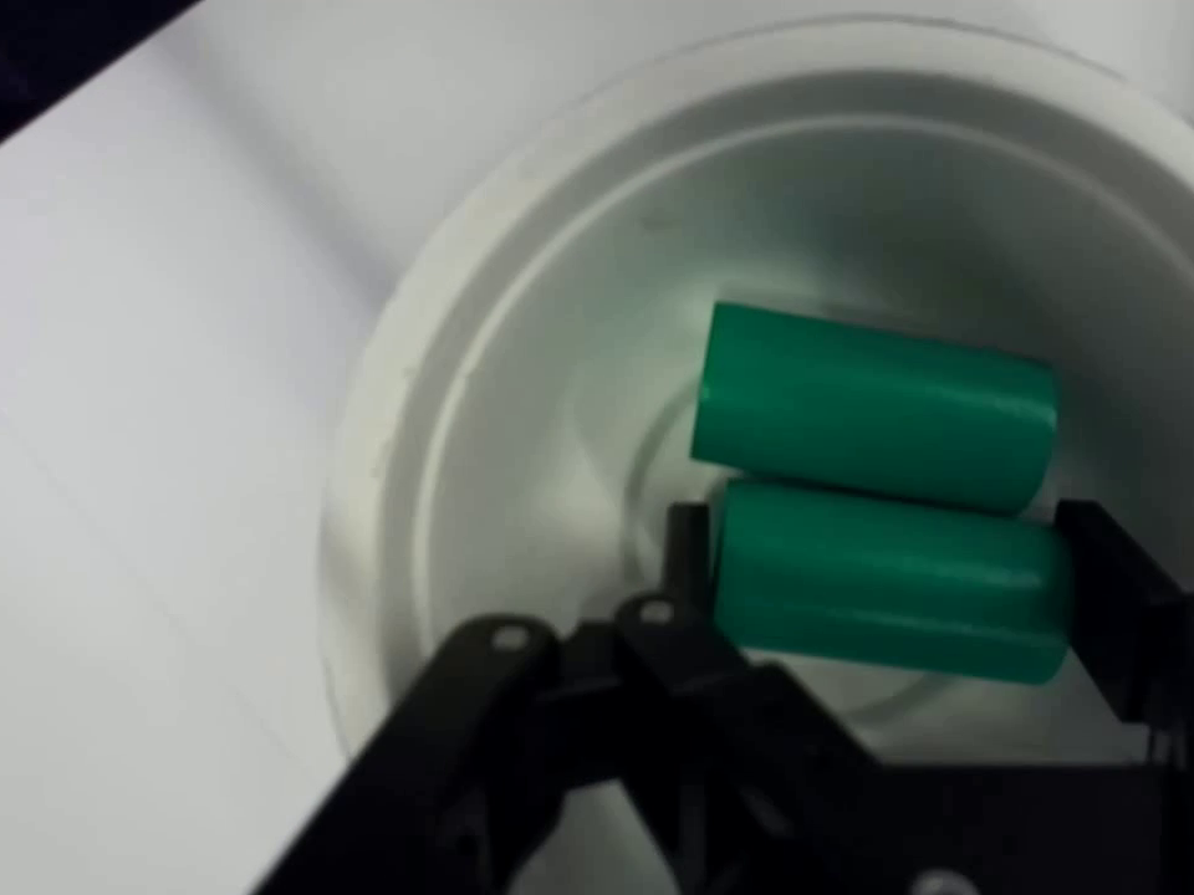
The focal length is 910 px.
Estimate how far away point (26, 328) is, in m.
0.178
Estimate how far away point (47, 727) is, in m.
0.180
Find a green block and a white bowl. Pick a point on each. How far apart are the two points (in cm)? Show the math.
Green block: pixel (904, 596), depth: about 15.3 cm
White bowl: pixel (505, 298), depth: about 13.4 cm
Offset in the image plane: about 7.8 cm
Depth offset = 15.3 - 13.4 = 1.9 cm
Total distance = sqrt(offset in the image plane^2 + depth offset^2) = sqrt(7.8^2 + 1.9^2) = 8.0 cm
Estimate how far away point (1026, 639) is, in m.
0.154
